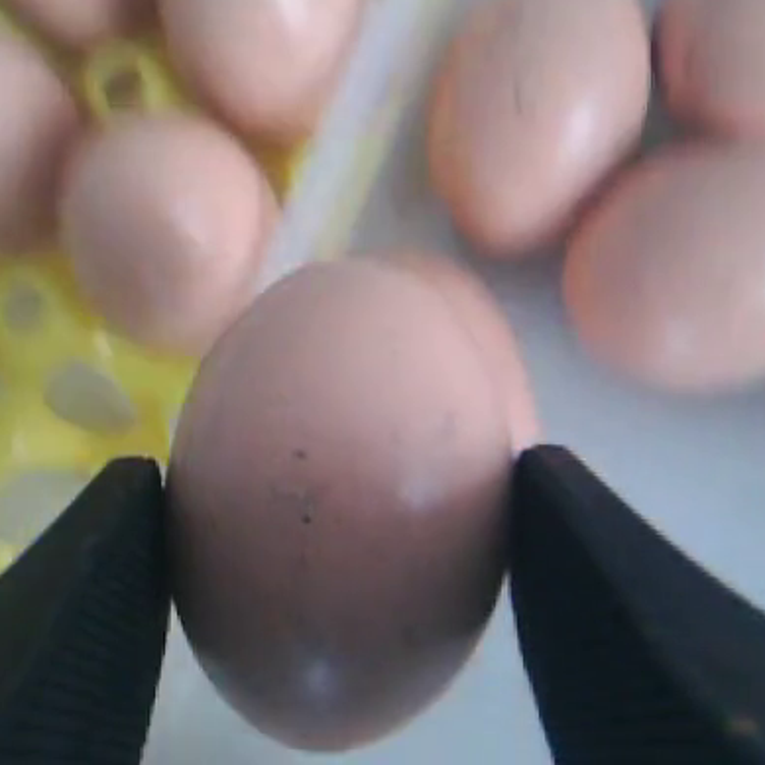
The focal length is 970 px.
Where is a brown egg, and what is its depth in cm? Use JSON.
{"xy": [341, 459], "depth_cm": 10.7}
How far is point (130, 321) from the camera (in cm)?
18.6
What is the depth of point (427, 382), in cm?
11.2
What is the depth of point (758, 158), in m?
0.180
